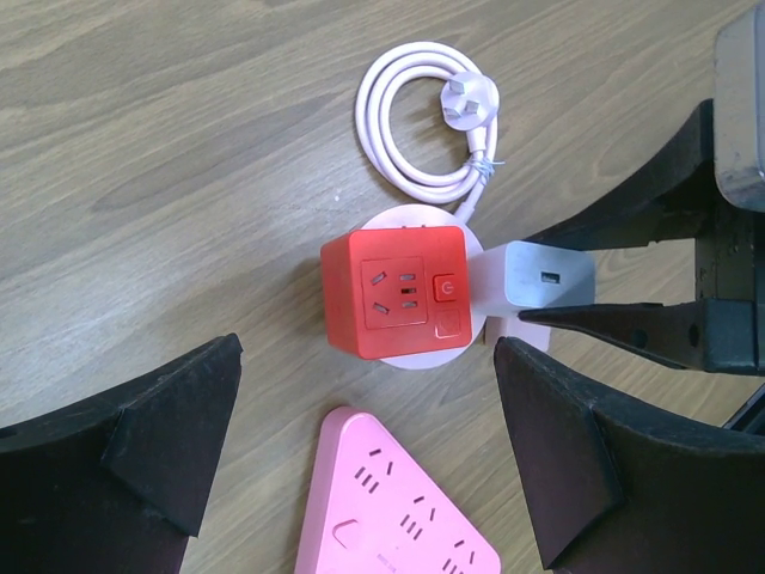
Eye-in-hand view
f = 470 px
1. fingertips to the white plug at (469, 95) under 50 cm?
yes
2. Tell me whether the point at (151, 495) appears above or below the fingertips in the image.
below
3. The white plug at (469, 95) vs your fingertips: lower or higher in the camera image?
higher
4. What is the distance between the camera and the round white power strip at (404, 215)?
28.0 cm
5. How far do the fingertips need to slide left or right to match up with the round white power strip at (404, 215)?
1.8 cm to the right
